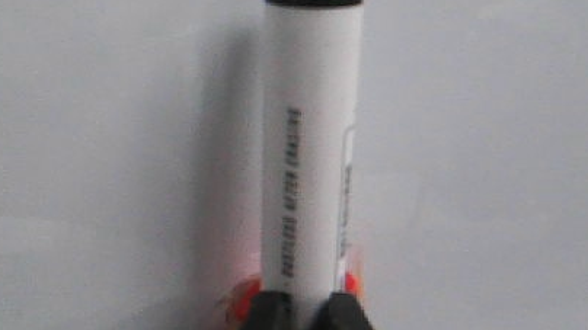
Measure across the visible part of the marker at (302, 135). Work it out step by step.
Actual size ≈ 1.3 cm
Endpoints: (264, 134), (353, 138)
Size in pixels = √((353 - 264)² + (138 - 134)²) = 89 px
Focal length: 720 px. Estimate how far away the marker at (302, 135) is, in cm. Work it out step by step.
Distance from the camera = focal length × actual size / size in pixels = 720 × 1.3 / 89 = 10.5 cm
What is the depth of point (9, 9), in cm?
10.7
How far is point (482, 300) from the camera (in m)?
0.19
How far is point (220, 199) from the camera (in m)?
0.14
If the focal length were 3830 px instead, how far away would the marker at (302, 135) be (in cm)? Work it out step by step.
Distance from the camera = focal length × actual size / size in pixels = 3830 × 1.3 / 89 = 55.9 cm
